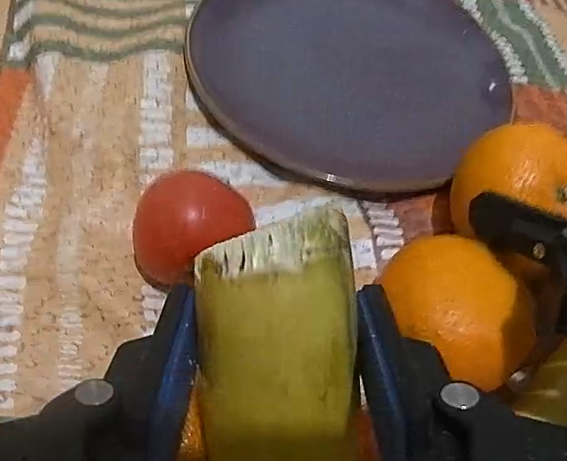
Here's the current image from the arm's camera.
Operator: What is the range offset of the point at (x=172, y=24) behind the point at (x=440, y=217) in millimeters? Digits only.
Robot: 46
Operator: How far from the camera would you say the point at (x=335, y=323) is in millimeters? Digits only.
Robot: 99
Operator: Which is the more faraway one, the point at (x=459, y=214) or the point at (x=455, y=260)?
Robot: point at (x=459, y=214)
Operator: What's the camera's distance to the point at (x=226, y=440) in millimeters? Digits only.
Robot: 106
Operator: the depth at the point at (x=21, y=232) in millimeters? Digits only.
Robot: 194
